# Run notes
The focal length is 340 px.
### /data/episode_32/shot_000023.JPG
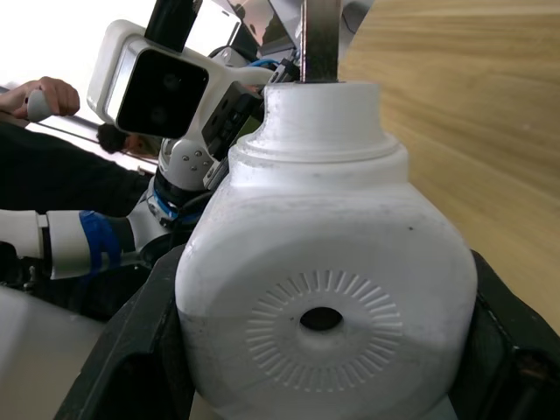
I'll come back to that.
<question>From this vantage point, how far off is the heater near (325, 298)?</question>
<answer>6.4 centimeters.</answer>
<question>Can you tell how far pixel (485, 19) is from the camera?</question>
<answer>35.6 centimeters.</answer>
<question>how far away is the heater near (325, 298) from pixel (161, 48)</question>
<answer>13.9 centimeters.</answer>
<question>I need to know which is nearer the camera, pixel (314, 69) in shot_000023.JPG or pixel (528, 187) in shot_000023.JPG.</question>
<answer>Pixel (314, 69) in shot_000023.JPG.</answer>
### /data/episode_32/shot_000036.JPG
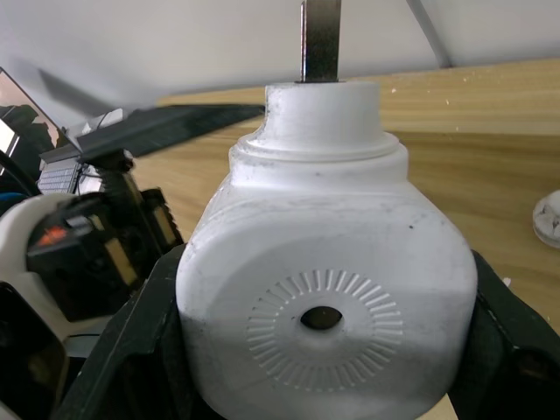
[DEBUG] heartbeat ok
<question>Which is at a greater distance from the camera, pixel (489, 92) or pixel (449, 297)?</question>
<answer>Pixel (489, 92).</answer>
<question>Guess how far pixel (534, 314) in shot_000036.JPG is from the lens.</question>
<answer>6.2 centimeters.</answer>
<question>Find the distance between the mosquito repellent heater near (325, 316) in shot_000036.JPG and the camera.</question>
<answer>6.8 centimeters.</answer>
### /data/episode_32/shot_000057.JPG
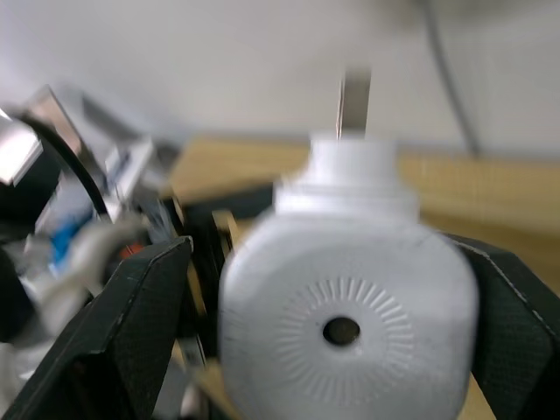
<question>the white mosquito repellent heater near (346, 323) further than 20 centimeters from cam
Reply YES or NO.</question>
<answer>NO.</answer>
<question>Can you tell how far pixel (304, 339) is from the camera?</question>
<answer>7.8 centimeters.</answer>
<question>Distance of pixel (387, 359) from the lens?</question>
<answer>7.6 centimeters.</answer>
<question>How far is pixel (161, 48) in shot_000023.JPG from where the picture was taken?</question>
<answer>15.1 centimeters.</answer>
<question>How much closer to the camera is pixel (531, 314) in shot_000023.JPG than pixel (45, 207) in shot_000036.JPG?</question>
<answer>6.4 centimeters.</answer>
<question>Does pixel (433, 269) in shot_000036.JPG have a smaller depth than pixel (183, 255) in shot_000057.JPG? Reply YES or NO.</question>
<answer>YES.</answer>
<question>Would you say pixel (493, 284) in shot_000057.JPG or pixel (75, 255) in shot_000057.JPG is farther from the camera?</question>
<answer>Pixel (75, 255) in shot_000057.JPG.</answer>
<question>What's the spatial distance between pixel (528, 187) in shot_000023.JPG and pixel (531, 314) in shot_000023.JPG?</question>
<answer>25.1 centimeters.</answer>
